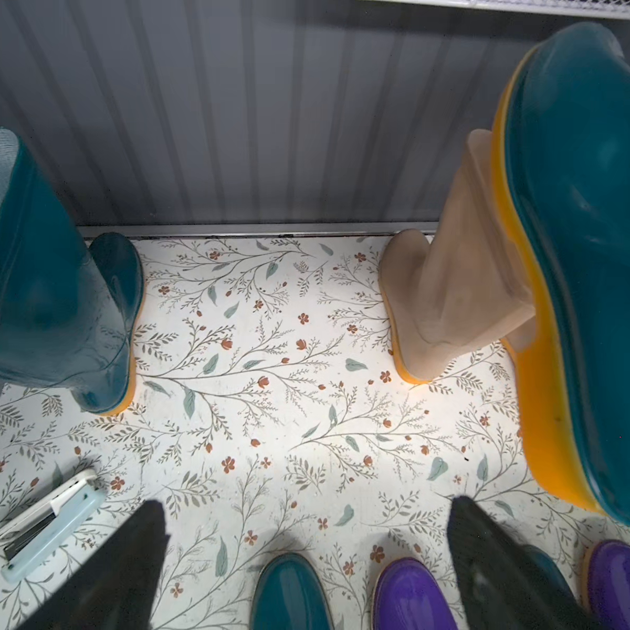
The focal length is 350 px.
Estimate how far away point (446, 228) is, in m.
0.364
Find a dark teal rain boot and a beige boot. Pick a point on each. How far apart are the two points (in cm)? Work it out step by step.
Dark teal rain boot: pixel (289, 602), depth ≈ 33.9 cm
Beige boot: pixel (457, 294), depth ≈ 34.0 cm
Difference across the image ≈ 32.2 cm
Depth difference = 34.0 - 33.9 = 0.1 cm
Distance = sqrt(difference across the image^2 + depth difference^2) = sqrt(32.2^2 + 0.1^2) = 32.2 cm
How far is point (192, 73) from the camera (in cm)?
40.6
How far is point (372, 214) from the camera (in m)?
0.634
